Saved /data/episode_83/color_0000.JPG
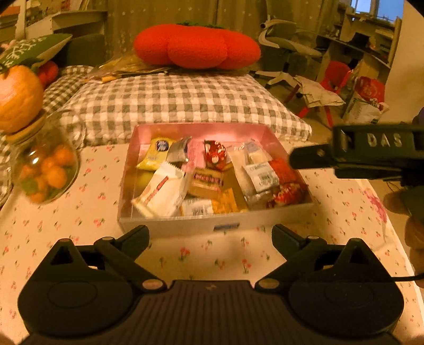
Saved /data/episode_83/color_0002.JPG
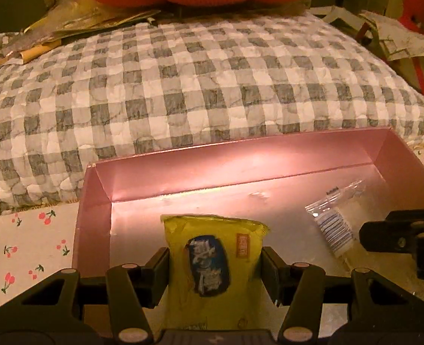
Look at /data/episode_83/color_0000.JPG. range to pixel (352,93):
1.25 m
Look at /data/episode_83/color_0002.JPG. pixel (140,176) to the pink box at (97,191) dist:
0.03 m
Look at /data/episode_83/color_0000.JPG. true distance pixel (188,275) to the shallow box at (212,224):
0.07 m
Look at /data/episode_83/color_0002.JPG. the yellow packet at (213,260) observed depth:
0.14 m
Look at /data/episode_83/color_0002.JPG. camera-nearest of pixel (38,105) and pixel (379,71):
pixel (38,105)
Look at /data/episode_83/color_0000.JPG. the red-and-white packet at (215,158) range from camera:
0.29 m
